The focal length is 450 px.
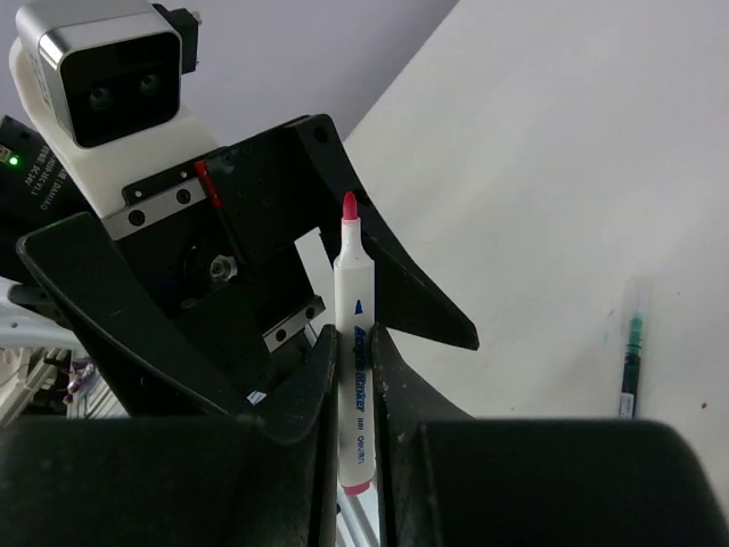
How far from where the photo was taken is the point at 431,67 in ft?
1.975

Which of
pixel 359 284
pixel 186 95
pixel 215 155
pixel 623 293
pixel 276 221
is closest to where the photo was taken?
pixel 359 284

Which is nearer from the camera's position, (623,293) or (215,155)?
(215,155)

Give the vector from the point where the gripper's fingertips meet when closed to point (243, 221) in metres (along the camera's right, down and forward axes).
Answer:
(-0.048, -0.043, 0.038)

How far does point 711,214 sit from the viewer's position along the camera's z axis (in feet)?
1.019

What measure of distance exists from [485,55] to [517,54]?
0.157 feet

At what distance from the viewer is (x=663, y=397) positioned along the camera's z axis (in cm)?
28.5

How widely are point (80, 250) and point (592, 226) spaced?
0.359m

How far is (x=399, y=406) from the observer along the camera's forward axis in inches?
3.26

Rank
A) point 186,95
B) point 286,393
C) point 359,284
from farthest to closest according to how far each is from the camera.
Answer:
point 186,95 > point 359,284 > point 286,393

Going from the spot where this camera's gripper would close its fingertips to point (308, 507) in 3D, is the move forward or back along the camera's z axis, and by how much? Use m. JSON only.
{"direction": "back", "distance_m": 0.091}

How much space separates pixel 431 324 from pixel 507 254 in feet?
0.789

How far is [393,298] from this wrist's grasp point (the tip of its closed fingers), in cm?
5.3

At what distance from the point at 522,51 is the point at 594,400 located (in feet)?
1.284

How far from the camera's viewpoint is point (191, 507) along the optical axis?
0.031m

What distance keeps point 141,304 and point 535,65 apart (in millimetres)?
486

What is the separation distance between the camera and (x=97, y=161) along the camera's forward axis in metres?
0.163

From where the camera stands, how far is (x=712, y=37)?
1.194 feet

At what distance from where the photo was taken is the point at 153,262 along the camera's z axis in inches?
6.87

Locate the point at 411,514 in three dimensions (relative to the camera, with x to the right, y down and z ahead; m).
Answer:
(0.005, 0.024, 0.045)

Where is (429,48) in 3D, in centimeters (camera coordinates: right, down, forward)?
(9.5, -31.8, 62.3)

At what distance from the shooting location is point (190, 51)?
0.165m

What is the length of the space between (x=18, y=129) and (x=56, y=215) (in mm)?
40

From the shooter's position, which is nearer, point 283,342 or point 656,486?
point 656,486

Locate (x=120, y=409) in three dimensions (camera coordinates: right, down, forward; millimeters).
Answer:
(-423, 236, 771)

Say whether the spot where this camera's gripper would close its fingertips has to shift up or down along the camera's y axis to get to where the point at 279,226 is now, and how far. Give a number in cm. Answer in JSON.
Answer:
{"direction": "up", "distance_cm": 4.2}

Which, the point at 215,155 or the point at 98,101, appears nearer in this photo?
the point at 98,101
